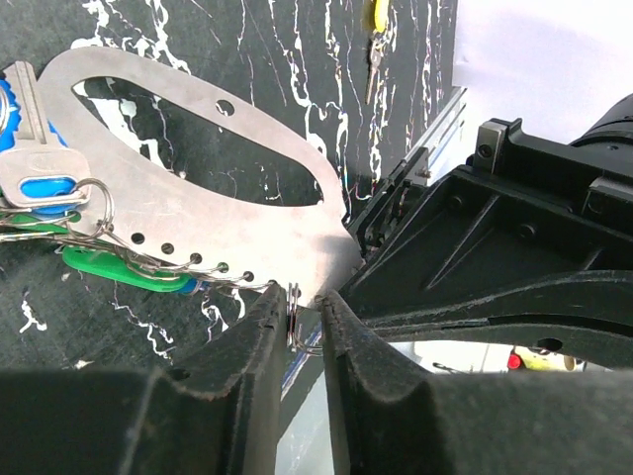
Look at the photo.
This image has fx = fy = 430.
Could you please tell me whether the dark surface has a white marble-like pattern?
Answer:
Yes, the dark surface has white, marble-like veins.
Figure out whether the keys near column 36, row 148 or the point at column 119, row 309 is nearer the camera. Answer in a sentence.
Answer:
The keys near column 36, row 148 sits closer.
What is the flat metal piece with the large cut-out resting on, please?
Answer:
On the dark, white-veined surface.
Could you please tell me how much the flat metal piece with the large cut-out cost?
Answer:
Sorry, the photo can't show its price.
